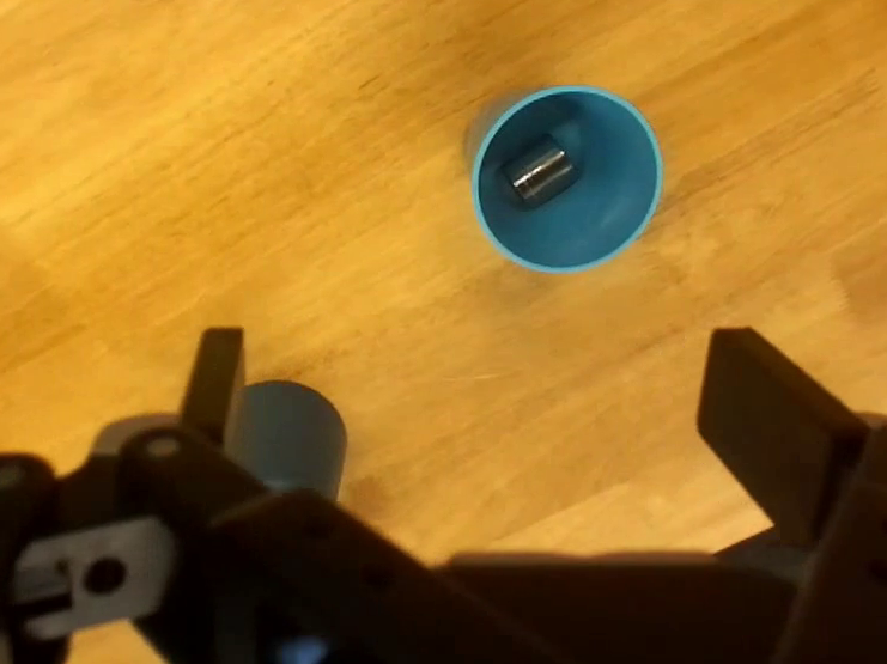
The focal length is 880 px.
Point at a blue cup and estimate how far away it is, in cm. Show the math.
Position in the image: (563, 236)
Endpoints: (559, 86), (574, 271)
Span in pixels = √((574 − 559)² + (271 − 86)²) = 186 px
Physical span ≈ 8.5 cm
Depth = focal length × physical span / span in pixels = 880 × 8.5 / 186 = 40.2 cm
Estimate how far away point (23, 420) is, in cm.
49.5
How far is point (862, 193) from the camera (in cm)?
44.7
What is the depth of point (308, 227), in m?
0.458
